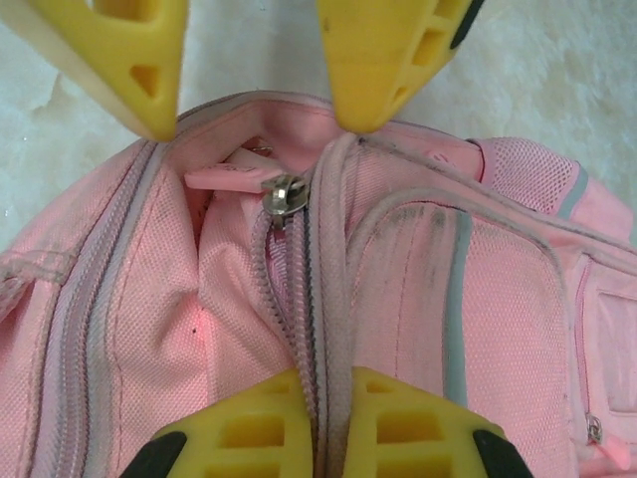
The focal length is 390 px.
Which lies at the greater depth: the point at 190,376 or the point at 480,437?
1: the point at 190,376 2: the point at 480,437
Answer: 1
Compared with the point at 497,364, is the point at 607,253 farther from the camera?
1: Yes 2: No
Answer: 1
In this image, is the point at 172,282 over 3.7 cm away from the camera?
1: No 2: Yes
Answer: 2
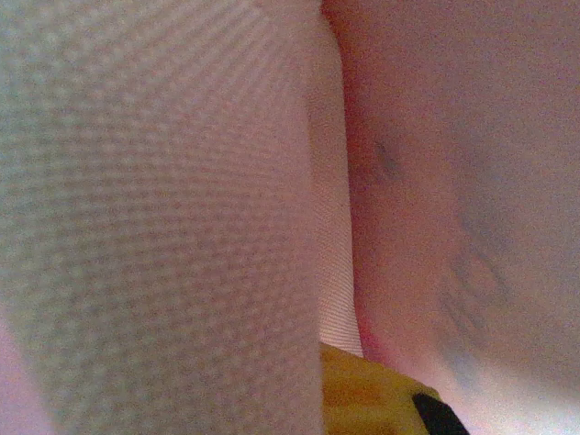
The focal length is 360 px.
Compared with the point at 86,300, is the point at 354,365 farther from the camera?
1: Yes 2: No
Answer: 1
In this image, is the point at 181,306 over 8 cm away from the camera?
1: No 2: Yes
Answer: 1
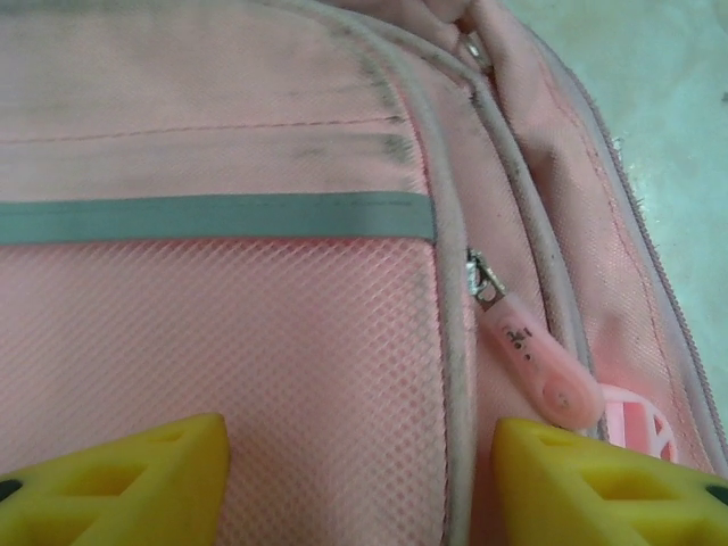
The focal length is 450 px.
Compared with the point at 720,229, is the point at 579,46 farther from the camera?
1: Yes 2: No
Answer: 1
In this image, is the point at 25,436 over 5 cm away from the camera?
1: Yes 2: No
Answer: 1
